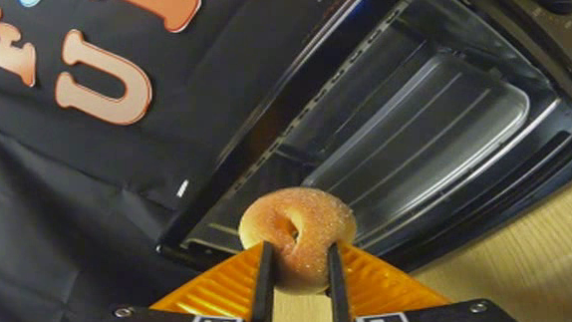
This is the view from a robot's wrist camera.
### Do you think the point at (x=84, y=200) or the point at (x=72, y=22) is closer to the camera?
It looks like the point at (x=72, y=22) is nearer.

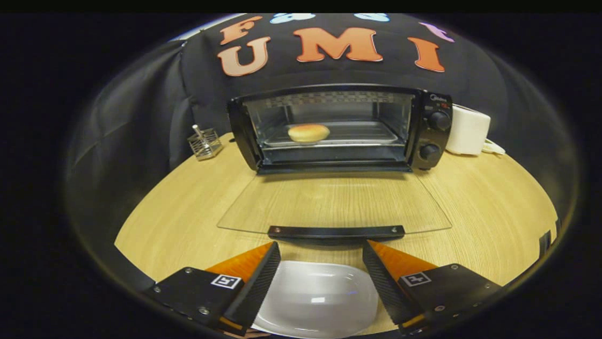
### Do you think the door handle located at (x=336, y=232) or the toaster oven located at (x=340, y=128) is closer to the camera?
It looks like the door handle is nearer.

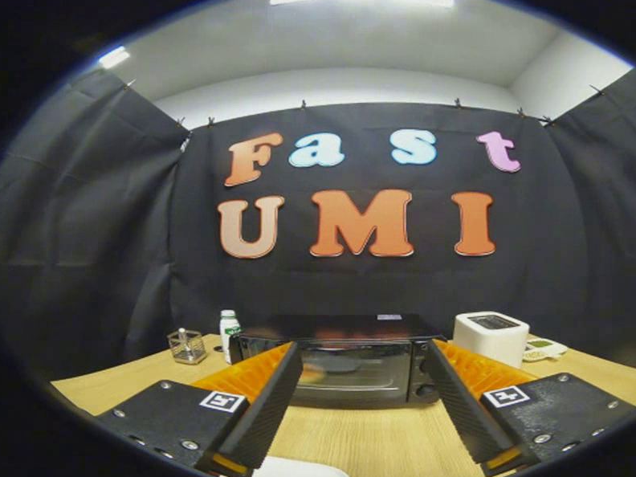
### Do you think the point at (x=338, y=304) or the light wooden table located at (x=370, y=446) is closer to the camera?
It looks like the light wooden table located at (x=370, y=446) is nearer.

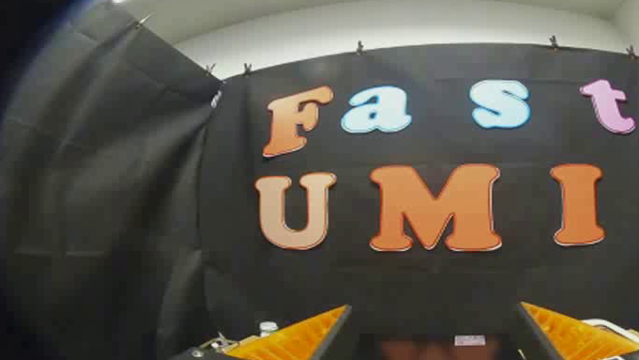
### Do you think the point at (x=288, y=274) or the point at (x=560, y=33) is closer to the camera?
It looks like the point at (x=288, y=274) is nearer.

